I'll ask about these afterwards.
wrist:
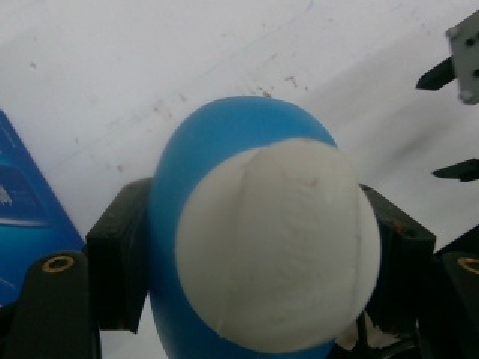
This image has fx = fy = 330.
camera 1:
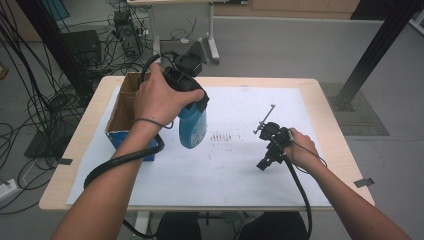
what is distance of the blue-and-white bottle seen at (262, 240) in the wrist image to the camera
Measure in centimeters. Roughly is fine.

Approx. 6 centimeters.

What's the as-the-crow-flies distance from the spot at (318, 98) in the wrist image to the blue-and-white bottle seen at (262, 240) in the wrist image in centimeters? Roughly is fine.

Approx. 34 centimeters.

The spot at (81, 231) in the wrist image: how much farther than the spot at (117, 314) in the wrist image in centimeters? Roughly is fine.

Approx. 27 centimeters.

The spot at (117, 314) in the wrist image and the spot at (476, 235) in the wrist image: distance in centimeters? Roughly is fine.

Approx. 44 centimeters.

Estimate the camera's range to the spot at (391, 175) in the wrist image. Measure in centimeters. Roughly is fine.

Approx. 37 centimeters.

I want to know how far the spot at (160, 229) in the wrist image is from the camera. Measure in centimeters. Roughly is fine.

Approx. 8 centimeters.

